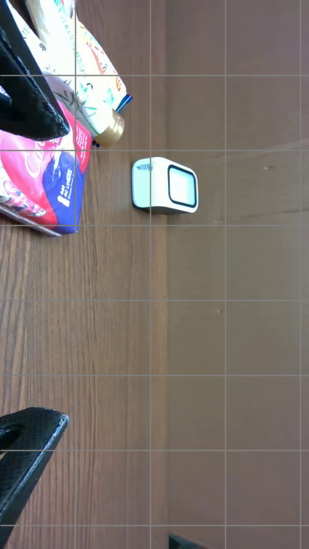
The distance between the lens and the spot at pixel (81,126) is 12.0 in.
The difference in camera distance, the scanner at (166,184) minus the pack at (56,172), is 9.1 in.
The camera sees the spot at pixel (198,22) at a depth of 26.8 in.
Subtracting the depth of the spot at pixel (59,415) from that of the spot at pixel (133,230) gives 16.6 in.
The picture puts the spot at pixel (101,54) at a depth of 14.5 in.
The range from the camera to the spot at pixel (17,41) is 2.4 in.
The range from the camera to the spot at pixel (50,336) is 12.7 in.
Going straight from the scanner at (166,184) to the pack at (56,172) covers 10.4 in.
